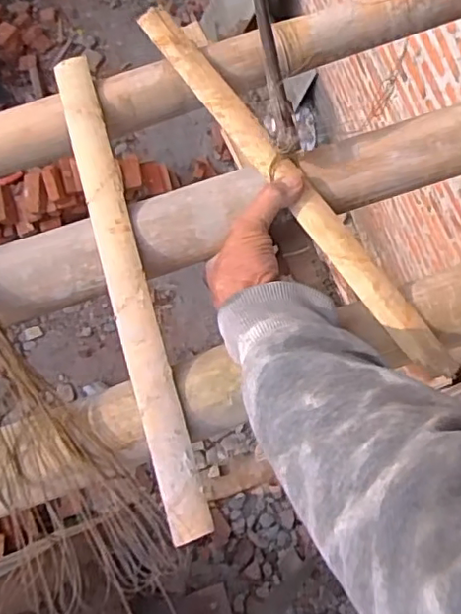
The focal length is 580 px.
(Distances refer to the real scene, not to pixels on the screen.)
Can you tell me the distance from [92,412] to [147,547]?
0.101 meters

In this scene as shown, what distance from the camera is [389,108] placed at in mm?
1972

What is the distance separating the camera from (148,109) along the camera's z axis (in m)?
0.520

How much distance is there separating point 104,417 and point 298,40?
366mm

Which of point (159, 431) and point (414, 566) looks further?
point (159, 431)

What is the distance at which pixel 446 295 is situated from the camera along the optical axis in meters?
0.449

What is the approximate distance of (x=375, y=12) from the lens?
0.517 meters

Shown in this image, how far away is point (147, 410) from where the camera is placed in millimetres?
435

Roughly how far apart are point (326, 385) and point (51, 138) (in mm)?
346

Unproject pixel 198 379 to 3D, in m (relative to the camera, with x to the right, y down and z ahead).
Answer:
(-0.022, 0.053, 0.449)

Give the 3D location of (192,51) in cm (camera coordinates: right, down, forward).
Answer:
(-3.3, -22.6, 50.2)

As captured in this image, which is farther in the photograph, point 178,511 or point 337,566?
point 178,511

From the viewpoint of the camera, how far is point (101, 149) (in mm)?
489

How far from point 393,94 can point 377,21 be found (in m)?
1.505

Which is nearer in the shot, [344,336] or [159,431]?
[344,336]

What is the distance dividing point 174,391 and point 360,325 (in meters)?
0.149

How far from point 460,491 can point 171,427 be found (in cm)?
23.7

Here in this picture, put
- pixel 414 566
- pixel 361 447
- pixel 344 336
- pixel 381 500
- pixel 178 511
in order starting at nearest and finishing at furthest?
pixel 414 566, pixel 381 500, pixel 361 447, pixel 344 336, pixel 178 511

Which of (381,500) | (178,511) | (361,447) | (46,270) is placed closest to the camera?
(381,500)

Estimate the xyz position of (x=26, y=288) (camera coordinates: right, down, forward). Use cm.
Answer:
(-15.8, -1.6, 47.6)

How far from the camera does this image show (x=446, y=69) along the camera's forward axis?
4.942ft

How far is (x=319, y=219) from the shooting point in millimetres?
457

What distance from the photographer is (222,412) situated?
448 mm
